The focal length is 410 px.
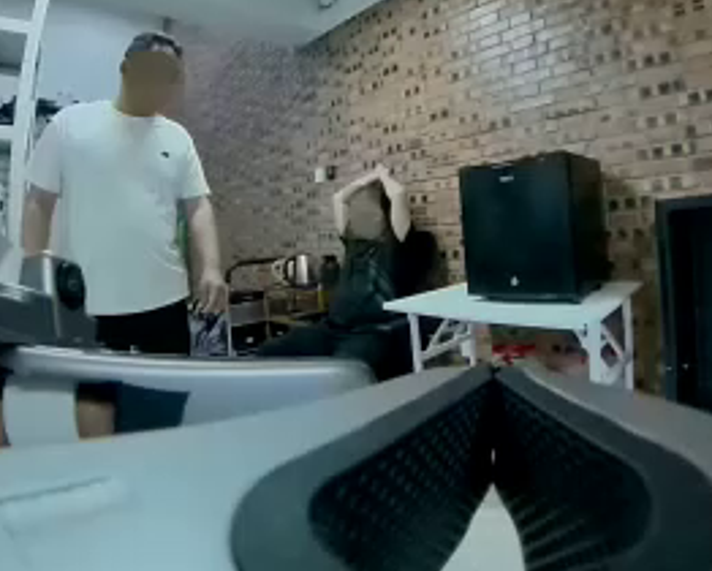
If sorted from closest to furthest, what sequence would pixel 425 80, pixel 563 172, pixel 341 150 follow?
pixel 563 172 → pixel 425 80 → pixel 341 150

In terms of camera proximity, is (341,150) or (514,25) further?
(341,150)

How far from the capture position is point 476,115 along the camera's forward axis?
1675 mm

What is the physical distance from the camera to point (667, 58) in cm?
97.7

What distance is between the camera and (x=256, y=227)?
3570mm

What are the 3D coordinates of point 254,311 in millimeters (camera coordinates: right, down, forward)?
(-692, 182, 2970)

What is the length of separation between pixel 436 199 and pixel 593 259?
931mm

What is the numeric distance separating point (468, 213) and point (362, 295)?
720 millimetres

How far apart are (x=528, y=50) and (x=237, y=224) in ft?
10.125

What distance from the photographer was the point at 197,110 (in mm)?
4768

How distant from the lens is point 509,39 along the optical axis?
146.5cm

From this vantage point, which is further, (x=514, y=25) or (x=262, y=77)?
(x=262, y=77)

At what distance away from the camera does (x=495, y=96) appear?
157.6cm

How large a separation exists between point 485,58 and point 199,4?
1.883 m

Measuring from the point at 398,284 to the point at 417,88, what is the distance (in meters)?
1.006

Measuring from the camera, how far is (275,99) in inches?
123.98

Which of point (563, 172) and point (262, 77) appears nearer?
point (563, 172)

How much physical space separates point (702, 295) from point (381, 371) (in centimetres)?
123.5

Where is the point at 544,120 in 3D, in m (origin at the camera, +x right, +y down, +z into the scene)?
(0.732, -0.643, 1.416)

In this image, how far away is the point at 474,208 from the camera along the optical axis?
50.25 inches

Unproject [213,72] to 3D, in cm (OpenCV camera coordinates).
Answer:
(-171.2, -224.4, 430.3)

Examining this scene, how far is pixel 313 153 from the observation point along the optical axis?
276.4cm

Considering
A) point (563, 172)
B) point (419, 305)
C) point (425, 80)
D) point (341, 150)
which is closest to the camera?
point (563, 172)
